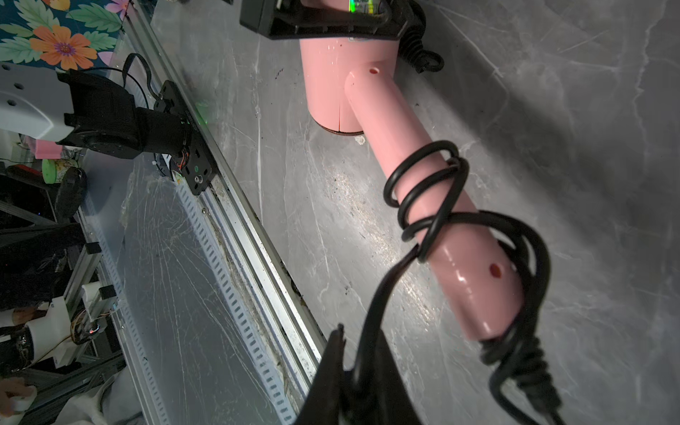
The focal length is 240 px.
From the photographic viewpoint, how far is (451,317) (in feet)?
0.781

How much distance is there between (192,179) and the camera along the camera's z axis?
0.426m

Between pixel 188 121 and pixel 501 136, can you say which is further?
pixel 188 121

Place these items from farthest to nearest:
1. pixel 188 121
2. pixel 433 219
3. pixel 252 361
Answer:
1. pixel 188 121
2. pixel 252 361
3. pixel 433 219

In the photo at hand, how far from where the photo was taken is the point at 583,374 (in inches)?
7.47

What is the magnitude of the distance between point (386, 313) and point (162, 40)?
59.7 centimetres

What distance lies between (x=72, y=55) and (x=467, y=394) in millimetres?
898

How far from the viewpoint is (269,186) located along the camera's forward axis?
35.1 cm

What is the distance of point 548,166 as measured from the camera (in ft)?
0.621

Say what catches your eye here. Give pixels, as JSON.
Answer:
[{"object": "black cord", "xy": [439, 146]}]

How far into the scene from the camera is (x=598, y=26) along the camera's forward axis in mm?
167

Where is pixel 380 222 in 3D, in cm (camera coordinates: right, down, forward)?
(4.6, 0.9, 26.8)

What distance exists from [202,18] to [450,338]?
0.557 m

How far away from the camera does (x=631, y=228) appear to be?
168 millimetres

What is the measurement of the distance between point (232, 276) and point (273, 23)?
0.365 meters

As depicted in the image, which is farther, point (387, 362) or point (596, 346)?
point (596, 346)

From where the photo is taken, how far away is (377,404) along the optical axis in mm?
68

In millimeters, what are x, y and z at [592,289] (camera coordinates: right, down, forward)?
(198, 56, 182)
